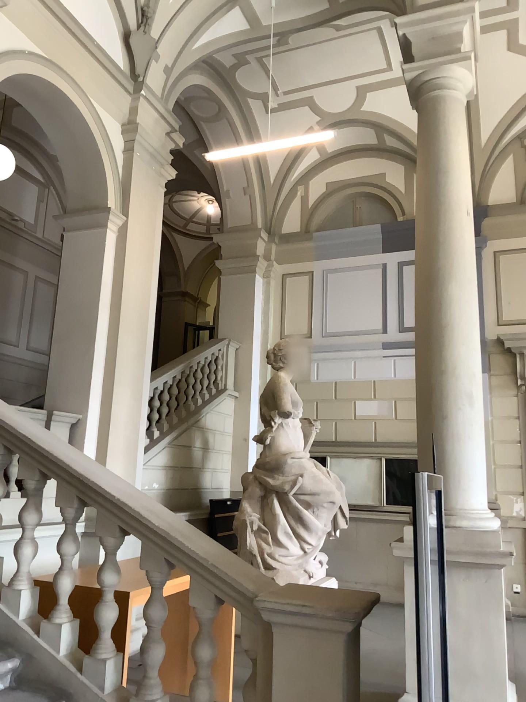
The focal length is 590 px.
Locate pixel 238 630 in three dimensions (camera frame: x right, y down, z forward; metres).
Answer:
(-0.10, 1.26, 2.56)

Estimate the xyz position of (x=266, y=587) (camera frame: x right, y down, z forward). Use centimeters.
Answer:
(2, 100, 241)

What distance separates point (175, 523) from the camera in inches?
108

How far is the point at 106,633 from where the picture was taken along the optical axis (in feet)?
9.78

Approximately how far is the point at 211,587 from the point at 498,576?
272 centimetres

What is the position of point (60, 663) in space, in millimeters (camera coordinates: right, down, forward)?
(-1009, 1600, 2928)

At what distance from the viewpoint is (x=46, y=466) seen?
10.0ft

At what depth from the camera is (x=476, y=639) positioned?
4223mm

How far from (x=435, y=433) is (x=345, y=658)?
276 cm

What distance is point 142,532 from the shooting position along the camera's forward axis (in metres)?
2.78

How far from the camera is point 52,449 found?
308cm

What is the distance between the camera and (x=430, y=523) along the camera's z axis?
9.15ft

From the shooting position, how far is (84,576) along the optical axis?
371 centimetres

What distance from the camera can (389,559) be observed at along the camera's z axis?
4656 mm
